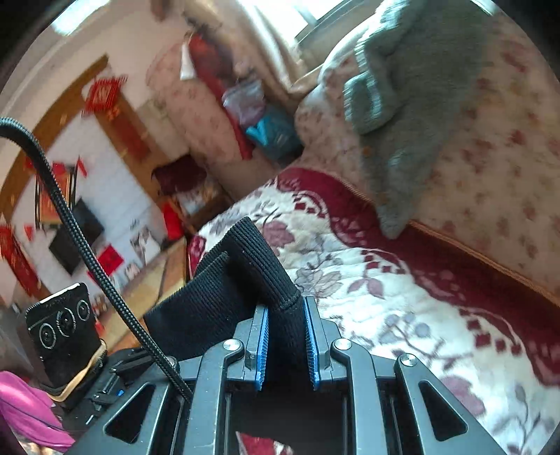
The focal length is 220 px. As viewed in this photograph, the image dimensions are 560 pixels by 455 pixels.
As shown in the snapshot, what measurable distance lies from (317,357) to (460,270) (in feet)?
1.192

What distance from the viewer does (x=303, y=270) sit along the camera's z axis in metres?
0.506

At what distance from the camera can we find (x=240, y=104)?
0.733 meters

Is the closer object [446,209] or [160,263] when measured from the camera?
[446,209]

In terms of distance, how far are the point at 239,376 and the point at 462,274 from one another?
1.275 ft

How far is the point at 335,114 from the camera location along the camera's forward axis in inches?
21.46

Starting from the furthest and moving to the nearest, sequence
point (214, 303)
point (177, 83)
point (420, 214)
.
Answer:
point (177, 83) > point (420, 214) > point (214, 303)

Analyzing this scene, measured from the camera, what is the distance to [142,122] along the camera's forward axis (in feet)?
4.554

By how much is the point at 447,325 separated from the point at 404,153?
297 mm

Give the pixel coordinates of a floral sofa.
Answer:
(490, 182)

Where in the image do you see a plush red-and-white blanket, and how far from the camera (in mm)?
(402,298), 305 mm

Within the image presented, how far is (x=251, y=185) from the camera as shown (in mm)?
1439

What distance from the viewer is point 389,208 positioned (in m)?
0.411

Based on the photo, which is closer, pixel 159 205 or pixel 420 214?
pixel 420 214

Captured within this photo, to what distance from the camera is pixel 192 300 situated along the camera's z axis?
0.396ft

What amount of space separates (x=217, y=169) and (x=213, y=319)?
1.554 m

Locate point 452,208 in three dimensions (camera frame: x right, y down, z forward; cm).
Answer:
(30.4, -7.2, 29.1)

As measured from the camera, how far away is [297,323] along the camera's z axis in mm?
107

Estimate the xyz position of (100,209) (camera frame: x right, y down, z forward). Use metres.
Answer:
(-1.702, -0.366, 1.472)
